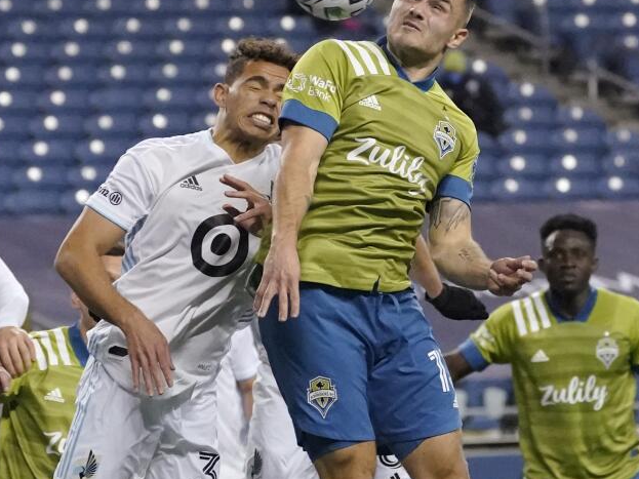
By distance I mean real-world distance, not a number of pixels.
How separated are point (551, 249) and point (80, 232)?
582cm

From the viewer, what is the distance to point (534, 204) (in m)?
34.6

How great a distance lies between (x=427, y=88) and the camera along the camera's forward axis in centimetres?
1152

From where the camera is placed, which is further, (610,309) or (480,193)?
(480,193)

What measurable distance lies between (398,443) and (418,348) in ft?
1.04

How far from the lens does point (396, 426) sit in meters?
11.0

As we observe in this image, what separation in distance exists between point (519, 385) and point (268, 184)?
5.58 metres

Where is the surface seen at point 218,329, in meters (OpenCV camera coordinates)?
(-0.34, 0.30, 11.82)

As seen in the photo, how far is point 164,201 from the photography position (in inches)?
454

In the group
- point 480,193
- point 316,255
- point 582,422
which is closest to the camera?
point 316,255

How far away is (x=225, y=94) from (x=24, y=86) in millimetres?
26602

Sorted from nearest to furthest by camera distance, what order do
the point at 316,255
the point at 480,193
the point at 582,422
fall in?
the point at 316,255 → the point at 582,422 → the point at 480,193

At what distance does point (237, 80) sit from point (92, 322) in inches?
99.9

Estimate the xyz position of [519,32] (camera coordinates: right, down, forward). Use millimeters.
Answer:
(2403, -2490, 42266)

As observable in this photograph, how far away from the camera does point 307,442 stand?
35.9 feet

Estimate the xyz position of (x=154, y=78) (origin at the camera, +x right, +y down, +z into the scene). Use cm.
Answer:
(-181, -177, 3870)

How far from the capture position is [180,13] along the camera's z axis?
134ft

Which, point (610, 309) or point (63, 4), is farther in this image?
point (63, 4)

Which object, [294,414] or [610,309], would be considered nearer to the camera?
[294,414]

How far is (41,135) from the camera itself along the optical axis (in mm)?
37216

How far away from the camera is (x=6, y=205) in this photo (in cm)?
3478

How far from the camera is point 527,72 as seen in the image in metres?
42.6

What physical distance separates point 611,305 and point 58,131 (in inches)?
819
